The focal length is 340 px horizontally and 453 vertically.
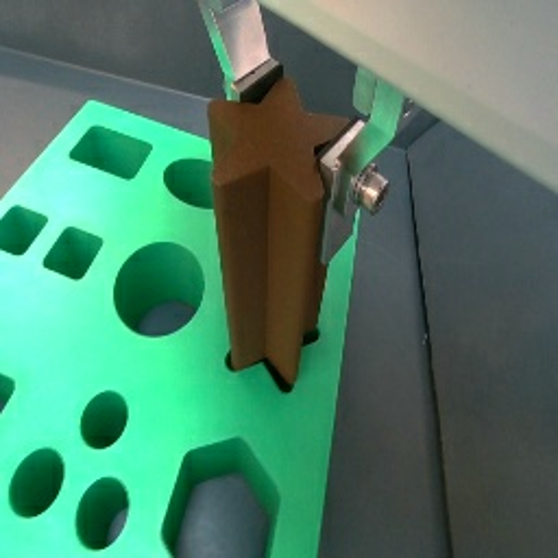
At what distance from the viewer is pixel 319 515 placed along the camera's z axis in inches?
6.07

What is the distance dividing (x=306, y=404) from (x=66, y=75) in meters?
0.39

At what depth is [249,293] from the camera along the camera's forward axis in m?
0.14

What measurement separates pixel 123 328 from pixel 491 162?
293 millimetres

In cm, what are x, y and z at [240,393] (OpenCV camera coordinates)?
(-1.7, 4.5, 17.7)

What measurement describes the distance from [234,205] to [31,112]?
1.113ft

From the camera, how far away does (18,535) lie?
0.450ft

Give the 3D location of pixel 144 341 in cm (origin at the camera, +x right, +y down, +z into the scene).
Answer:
(-6.9, 2.5, 18.4)

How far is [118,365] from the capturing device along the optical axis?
0.577ft

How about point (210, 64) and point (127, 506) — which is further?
point (210, 64)

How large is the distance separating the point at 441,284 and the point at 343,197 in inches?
7.77

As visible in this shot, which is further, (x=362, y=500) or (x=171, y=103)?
(x=171, y=103)

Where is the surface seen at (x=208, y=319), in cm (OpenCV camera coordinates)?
(-3.7, 1.7, 19.5)

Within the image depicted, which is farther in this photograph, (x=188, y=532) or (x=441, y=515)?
(x=441, y=515)

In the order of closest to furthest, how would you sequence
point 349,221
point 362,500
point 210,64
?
point 349,221 < point 362,500 < point 210,64

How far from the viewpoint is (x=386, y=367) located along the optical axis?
9.88 inches

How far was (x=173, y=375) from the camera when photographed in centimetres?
17.7

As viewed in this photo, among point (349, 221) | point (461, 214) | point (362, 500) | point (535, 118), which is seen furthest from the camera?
point (461, 214)

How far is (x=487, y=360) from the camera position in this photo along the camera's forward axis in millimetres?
222

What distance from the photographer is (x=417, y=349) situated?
0.858ft

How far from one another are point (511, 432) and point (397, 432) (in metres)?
0.06

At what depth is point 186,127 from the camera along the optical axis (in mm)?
355
